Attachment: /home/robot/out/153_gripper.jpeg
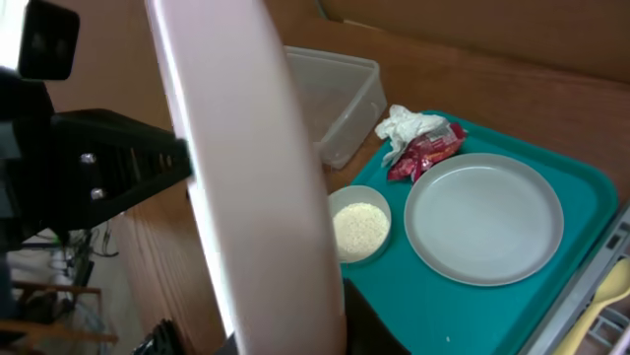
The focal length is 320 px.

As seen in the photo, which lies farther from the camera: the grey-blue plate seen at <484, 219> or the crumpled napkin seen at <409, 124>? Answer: crumpled napkin
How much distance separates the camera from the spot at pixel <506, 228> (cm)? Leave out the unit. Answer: 40.7
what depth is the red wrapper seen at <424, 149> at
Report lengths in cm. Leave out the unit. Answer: 47.2
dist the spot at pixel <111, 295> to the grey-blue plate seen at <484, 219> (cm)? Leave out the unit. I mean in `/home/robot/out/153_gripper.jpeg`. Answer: 238.2
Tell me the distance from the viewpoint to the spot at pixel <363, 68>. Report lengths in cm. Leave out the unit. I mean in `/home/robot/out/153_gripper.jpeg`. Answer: 56.5
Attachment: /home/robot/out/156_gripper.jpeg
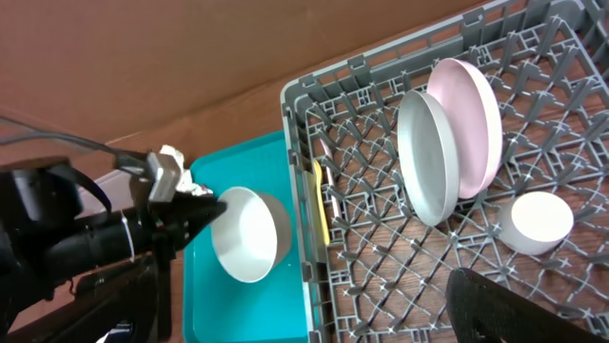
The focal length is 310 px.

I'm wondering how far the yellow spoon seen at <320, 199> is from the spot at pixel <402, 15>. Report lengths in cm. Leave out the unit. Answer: 38.3
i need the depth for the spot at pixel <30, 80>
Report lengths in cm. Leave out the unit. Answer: 68.5
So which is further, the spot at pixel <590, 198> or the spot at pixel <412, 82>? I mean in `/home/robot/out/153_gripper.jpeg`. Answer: spot at pixel <412, 82>
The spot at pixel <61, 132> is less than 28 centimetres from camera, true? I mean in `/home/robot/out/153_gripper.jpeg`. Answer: Yes
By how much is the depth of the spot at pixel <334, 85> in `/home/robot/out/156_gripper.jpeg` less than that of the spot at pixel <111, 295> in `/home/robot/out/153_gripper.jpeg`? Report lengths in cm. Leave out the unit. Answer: 148.9
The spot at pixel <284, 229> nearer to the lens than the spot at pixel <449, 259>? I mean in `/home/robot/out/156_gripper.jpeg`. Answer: Yes
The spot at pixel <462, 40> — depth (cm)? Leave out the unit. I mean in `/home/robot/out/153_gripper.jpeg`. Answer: 59.0
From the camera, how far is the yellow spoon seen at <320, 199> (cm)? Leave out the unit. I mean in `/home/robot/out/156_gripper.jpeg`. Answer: 55.4
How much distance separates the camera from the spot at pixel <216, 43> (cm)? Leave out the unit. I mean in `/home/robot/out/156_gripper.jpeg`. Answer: 61.7
